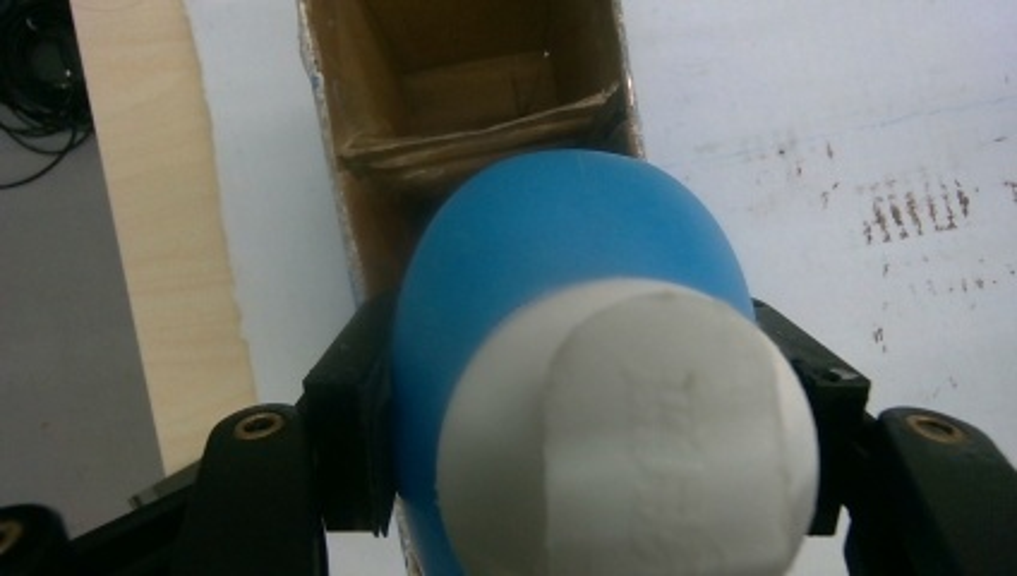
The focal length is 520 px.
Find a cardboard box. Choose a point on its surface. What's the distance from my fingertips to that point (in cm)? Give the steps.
Where the fingertips would meet: at (553, 323), depth ≈ 11.4 cm
Cardboard box: at (461, 82), depth ≈ 33.6 cm
Ahead = object depth − fingertip depth = 33.6 − 11.4 = 22.2 cm
Right of the fingertips ≈ -4.0 cm
Down from the fingertips ≈ -14.0 cm
Straight-line distance = √(ahead² + right² + down²) = √(22.2² + (-4.0)² + (-14.0)²) = 26.5 cm
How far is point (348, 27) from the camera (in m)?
0.219
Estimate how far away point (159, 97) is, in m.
0.361
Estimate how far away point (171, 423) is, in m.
0.369
